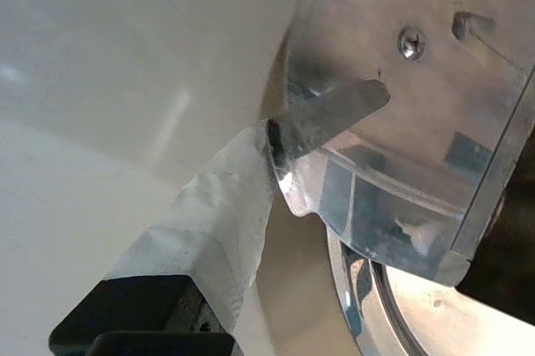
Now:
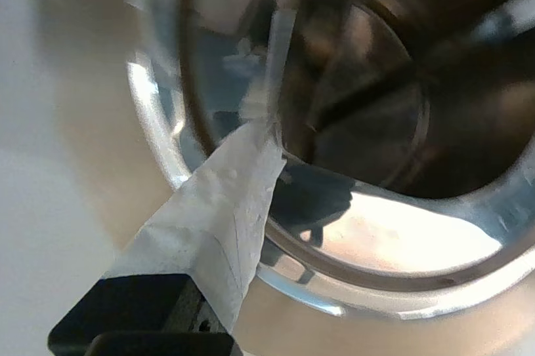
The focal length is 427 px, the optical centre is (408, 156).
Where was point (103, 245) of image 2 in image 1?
[272, 353]
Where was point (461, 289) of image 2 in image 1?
out of view
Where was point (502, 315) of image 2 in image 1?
out of view
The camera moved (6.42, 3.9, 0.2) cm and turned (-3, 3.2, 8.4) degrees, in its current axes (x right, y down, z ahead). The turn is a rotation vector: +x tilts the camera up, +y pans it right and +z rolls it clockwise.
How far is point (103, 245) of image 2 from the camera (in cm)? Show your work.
Same point in image 1: (272, 353)
Lens distortion: small
Without the rotation = (272, 353) rotated by (3, -3.2, -8.4) degrees = (278, 349)
Shift in x = 278 - 103 = 175 px
Pixels from centre = 278 - 408 = -130 px
Depth = (focal length * move right - pixels from centre * move ahead) / shift = (427 * 6.42 - (-130) * 0.2) / 175 = (2741.34 - (-26)) / 175 = 2767.34 / 175 = 15.8 cm
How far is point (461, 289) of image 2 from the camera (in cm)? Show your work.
Same point in image 1: out of view, so can't triangulate
Estimated depth: about 22.1 cm
